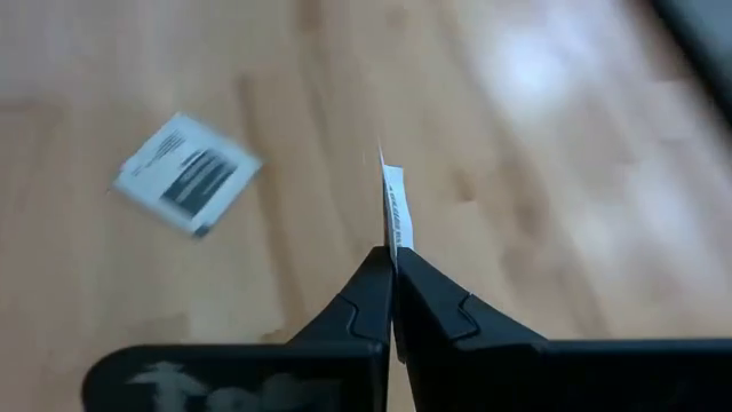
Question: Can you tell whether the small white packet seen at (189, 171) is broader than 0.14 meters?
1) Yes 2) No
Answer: 2

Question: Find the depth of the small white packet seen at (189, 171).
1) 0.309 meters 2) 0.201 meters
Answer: 2

